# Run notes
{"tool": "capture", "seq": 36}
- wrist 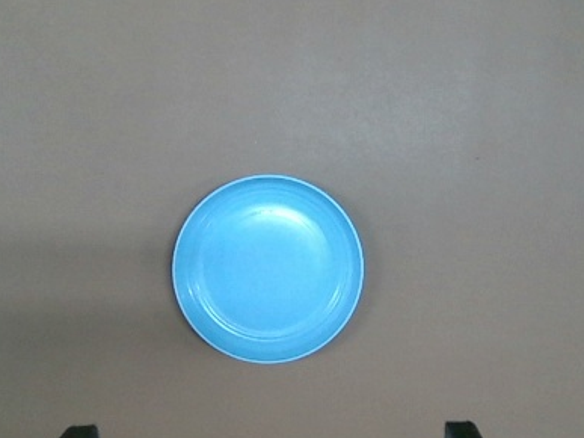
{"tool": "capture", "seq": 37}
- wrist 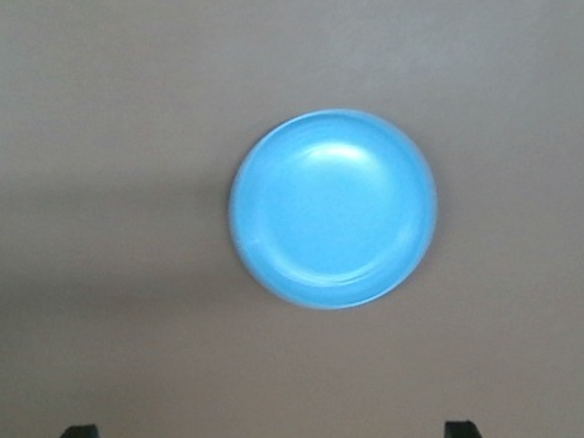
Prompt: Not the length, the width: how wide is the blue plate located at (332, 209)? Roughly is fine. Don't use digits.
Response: Twenty centimetres

